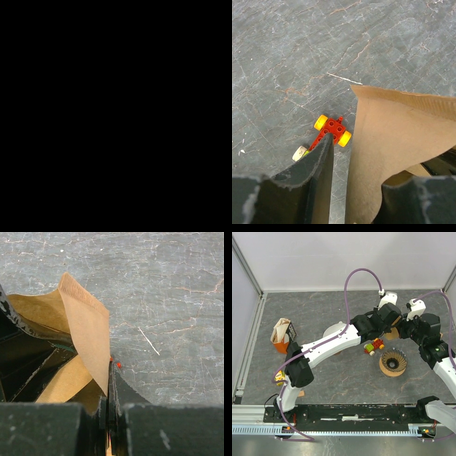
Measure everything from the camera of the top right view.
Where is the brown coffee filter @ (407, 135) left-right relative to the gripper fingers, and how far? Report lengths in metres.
Right by 0.032 m.
